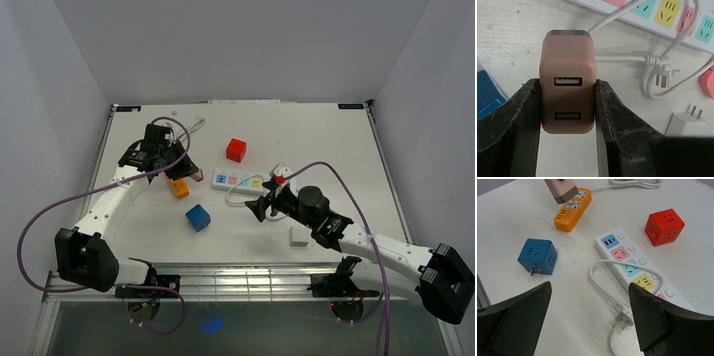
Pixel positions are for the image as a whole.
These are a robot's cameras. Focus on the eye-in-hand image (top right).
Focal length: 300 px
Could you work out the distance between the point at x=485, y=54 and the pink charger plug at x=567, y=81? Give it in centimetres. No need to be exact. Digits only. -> 18
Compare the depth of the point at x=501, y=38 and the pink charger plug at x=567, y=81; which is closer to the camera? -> pink charger plug at x=567, y=81
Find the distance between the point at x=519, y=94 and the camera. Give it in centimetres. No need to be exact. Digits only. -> 12
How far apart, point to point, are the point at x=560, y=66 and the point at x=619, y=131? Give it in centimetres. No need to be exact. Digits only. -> 6
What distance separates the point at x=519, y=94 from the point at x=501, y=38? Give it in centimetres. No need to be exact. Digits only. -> 19
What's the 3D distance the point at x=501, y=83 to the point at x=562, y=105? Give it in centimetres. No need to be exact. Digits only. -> 20
